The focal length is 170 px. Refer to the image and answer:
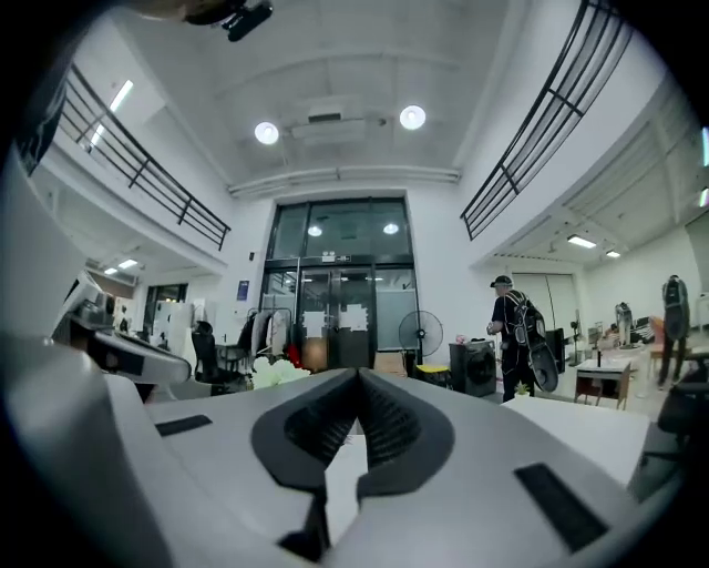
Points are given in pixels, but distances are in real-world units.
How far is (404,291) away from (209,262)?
4.61 metres

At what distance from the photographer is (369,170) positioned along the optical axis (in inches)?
149.72

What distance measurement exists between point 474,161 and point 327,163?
149.99 inches

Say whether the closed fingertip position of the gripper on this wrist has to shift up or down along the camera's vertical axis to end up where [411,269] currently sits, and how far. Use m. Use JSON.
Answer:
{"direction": "up", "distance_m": 0.510}

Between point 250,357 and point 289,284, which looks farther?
point 289,284

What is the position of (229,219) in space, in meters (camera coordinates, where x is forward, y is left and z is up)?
(3.881, 3.690, 1.970)

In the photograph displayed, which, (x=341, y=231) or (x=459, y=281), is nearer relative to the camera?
(x=459, y=281)

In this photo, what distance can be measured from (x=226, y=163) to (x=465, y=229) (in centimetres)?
664.7

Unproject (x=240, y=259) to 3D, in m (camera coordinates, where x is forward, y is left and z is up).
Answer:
(3.672, 2.978, 0.738)

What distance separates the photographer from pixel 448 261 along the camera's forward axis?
353.4cm

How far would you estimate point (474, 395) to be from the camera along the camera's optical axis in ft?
6.98

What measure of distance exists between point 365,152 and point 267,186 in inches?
111.10

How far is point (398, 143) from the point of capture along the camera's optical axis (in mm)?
3343

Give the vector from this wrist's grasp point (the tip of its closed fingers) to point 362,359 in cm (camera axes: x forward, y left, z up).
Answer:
(323.9, -6.5, -143.1)

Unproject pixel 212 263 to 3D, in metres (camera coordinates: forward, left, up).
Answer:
(3.226, 3.513, 0.596)

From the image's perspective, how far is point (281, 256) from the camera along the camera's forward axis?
407.9cm

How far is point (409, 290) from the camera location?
12.140 ft

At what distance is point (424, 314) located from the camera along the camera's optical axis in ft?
10.66

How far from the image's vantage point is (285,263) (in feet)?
12.70

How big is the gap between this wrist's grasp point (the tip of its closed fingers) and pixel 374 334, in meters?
3.47

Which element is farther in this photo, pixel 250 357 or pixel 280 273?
pixel 280 273

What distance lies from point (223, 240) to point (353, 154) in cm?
424.5

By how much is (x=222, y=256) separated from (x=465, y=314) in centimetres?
580.5

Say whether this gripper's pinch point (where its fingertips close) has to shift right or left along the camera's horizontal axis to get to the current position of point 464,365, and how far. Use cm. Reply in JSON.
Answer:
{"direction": "right", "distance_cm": 167.0}

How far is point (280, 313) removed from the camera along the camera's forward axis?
334.7 centimetres
